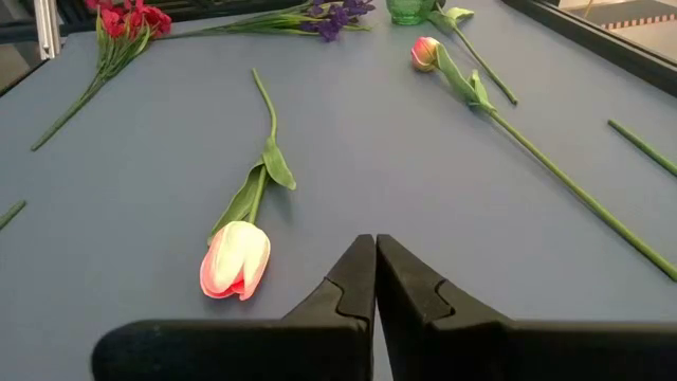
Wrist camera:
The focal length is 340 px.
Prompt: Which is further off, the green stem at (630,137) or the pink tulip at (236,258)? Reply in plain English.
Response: Between the green stem at (630,137) and the pink tulip at (236,258), the one lying at greater depth is the green stem.

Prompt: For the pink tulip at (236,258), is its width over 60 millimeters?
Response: No

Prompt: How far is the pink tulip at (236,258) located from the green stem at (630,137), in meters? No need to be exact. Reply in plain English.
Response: The pink tulip at (236,258) and the green stem at (630,137) are 0.32 meters apart.

